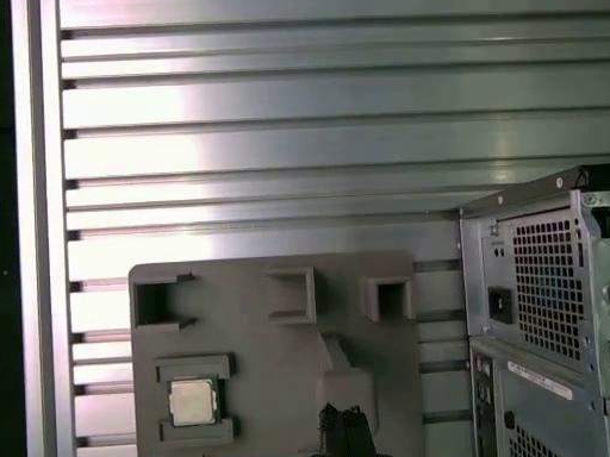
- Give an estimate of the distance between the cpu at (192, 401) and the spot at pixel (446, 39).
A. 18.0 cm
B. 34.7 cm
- B.
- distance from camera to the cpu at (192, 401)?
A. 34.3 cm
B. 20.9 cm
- A.
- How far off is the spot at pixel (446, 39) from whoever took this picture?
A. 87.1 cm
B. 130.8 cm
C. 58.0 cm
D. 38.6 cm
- D.
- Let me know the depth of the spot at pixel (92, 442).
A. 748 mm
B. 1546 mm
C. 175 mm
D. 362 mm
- D.
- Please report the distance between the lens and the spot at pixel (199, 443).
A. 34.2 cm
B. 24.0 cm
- A.
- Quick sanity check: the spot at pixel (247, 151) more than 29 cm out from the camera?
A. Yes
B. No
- A.
